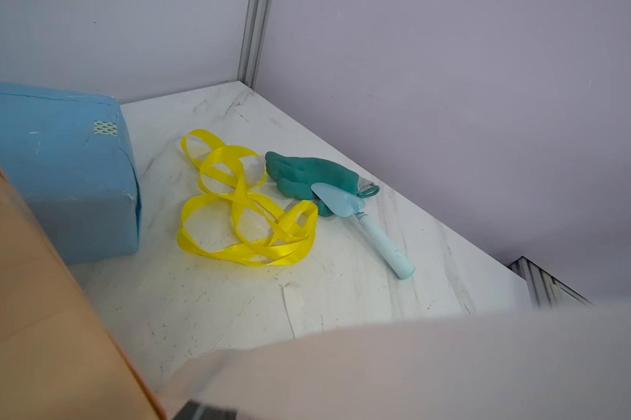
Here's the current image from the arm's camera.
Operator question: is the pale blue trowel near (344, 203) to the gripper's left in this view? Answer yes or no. No.
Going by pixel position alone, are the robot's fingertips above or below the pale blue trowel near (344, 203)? Below.
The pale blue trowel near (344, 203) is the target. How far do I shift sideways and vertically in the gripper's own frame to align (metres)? right 0.033, down 0.058
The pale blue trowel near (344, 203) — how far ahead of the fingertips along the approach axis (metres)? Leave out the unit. 0.299
